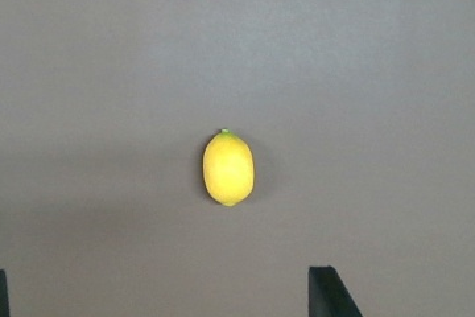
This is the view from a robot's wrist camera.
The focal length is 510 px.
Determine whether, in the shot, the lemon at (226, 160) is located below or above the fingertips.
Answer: In the shot, the lemon at (226, 160) is above the fingertips.
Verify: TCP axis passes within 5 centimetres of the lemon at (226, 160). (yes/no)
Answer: No.
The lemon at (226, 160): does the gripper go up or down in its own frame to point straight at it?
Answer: Move down.
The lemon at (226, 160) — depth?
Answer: Maybe 59.8 centimetres.
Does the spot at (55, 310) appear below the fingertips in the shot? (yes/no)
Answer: Yes.
